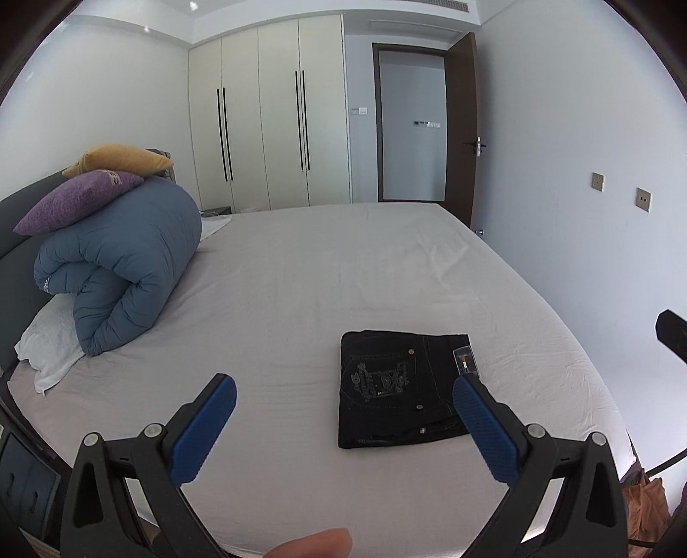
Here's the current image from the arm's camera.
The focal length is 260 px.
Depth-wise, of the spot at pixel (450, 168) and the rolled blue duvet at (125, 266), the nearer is the rolled blue duvet at (125, 266).
